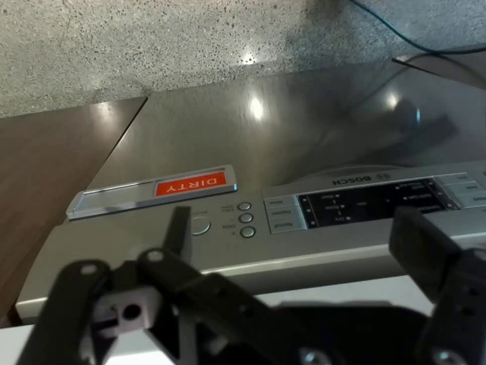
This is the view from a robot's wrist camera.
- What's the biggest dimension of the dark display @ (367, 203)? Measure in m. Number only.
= 0.118
